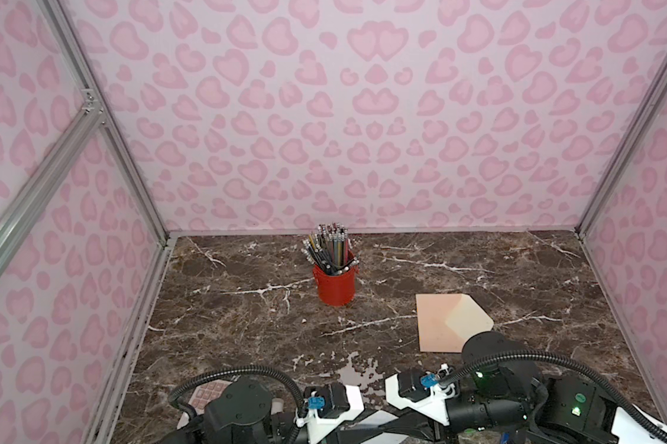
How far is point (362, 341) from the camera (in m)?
1.014
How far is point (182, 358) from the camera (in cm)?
99.1
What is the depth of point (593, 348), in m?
0.998
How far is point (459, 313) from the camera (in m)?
1.062
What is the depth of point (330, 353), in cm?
99.2
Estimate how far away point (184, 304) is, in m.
1.083
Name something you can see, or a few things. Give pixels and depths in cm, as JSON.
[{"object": "red pencil cup", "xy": [333, 294], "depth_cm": 108.6}]
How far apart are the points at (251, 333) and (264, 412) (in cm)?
56.5
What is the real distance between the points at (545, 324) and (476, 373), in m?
0.627
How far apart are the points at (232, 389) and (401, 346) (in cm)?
56.9
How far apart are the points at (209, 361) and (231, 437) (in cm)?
53.7
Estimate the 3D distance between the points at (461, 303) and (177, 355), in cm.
67.3
